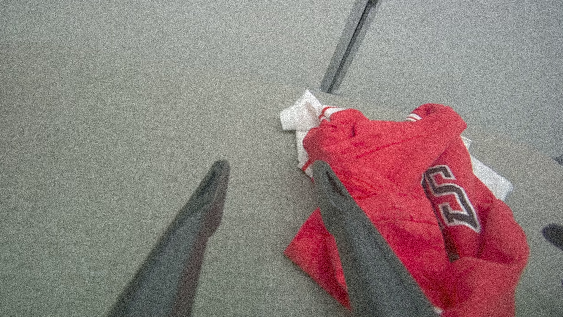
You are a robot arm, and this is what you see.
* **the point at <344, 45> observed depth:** 579 millimetres.
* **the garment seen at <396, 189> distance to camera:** 143 millimetres.
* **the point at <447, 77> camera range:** 649 millimetres.
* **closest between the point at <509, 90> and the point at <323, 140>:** The point at <323, 140>.
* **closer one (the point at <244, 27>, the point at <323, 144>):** The point at <323, 144>.
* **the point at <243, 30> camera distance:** 542 millimetres.
